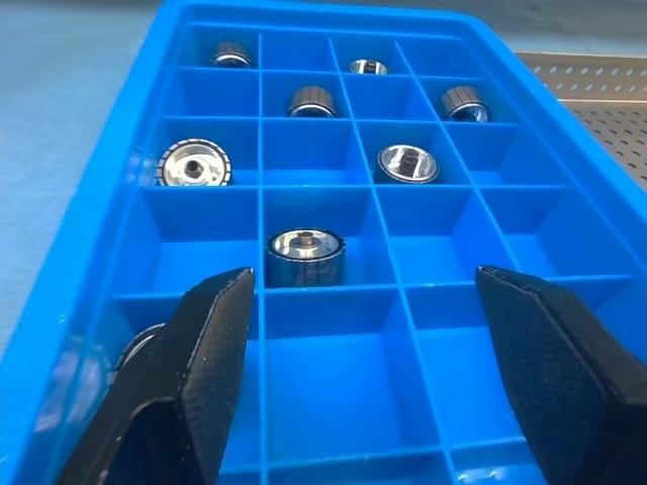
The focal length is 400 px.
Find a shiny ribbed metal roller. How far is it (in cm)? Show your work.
Position in the image: (461, 103)
Edge pixels: (439, 104), (484, 104)
Size in the image = 484 − 439 = 45 px
Real size ≈ 2.9 cm
Distance = focal length × real size ÷ size in the image = 400 × 2.9 ÷ 45 = 25.8 cm
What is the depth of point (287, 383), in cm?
15.4
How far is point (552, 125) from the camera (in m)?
0.212
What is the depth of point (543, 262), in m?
0.206
